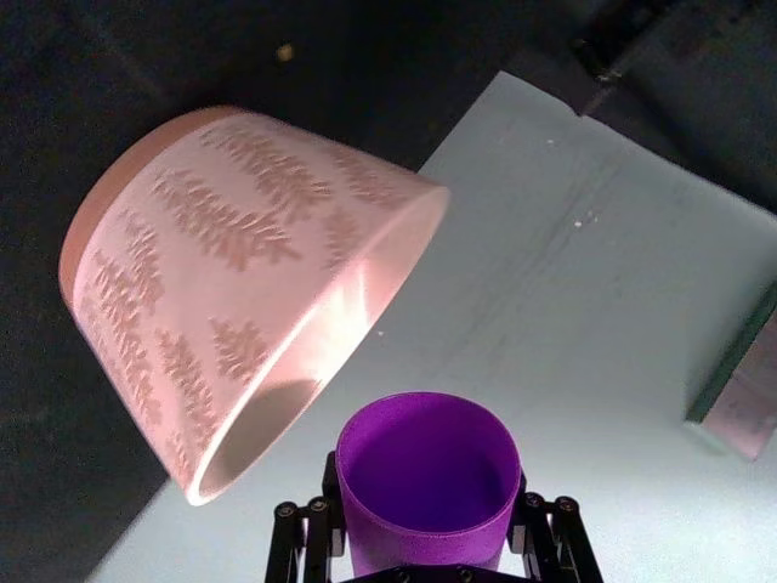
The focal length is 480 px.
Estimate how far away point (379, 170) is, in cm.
14.2
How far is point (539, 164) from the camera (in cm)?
76.5
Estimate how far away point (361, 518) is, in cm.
12.7
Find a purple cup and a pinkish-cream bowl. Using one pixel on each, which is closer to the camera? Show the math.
Purple cup: at (427, 462), depth ≈ 16.0 cm
Pinkish-cream bowl: at (240, 248), depth ≈ 11.8 cm
Depths: 11.8 < 16.0
Closer to the camera: pinkish-cream bowl
